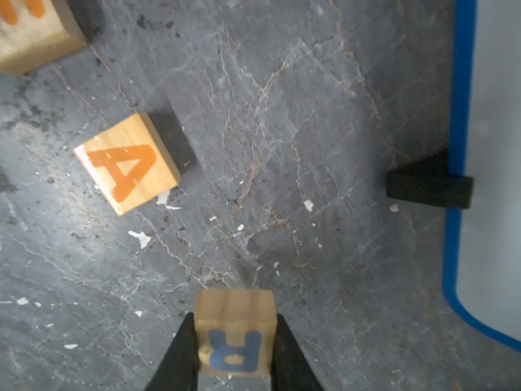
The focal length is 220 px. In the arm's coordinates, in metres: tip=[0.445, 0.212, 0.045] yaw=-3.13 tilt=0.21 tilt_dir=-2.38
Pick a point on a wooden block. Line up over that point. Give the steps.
Wooden block: at (235, 314)
Spot straight below the gripper: (240, 323)
Error right in the image ≈ -0.004 m
Error up in the image ≈ 0.016 m
Image right, in the arm's axes = (cos(yaw), sin(yaw)) = (cos(-3.13), sin(-3.13)) = (-1.000, -0.012)
Image up, in the arm's axes = (-sin(yaw), cos(yaw)) = (0.012, -1.000)
Move = error right × image right + error up × image up = -0.004 × (-1.000, -0.012) + 0.016 × (0.012, -1.000) = (0.004, -0.016) m
Goal = tip + move = (0.445, 0.212) + (0.004, -0.016) = (0.449, 0.196) m
Length of the move = √(0.004² + (-0.016)²) = 0.016 m
Already lined up (within 0.02 m)? 0.016 < 0.02, so yes
